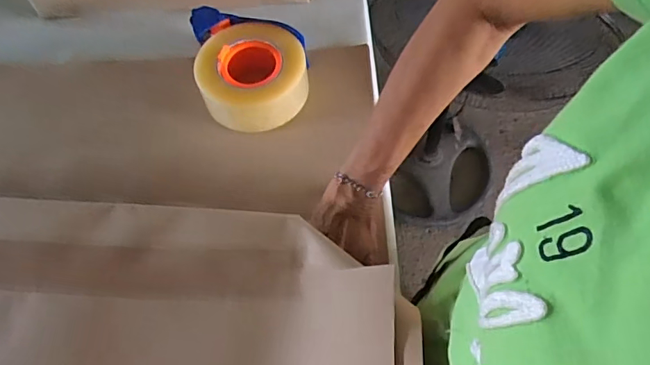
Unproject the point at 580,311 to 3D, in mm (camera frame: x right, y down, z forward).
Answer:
(103, 52, 193)

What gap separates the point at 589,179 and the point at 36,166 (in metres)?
0.601

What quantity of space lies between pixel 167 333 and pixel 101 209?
0.473 feet

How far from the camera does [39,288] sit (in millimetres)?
427

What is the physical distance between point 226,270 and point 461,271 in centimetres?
20.3

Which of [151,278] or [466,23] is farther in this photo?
[151,278]

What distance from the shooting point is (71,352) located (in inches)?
15.85

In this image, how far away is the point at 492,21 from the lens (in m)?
0.377

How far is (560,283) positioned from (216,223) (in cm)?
32.2

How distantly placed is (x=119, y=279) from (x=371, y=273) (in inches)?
8.91

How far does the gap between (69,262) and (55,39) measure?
0.399 m

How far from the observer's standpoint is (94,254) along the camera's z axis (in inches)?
17.39

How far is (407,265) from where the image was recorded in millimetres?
1434

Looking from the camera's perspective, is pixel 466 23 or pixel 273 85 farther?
pixel 273 85

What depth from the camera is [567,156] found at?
8.31 inches

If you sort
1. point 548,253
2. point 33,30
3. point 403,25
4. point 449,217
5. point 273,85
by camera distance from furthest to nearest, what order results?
point 449,217 → point 403,25 → point 33,30 → point 273,85 → point 548,253

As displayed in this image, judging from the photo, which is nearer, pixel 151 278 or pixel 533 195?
pixel 533 195

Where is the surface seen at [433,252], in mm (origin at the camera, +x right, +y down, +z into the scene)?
(327, 210, 1437)

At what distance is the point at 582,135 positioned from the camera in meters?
0.207

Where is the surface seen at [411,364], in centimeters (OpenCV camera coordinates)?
(6.2, 13.1, 34.2)

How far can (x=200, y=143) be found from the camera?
1.917 ft

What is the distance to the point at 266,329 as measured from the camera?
0.397 meters

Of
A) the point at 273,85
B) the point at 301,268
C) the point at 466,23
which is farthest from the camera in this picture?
the point at 273,85
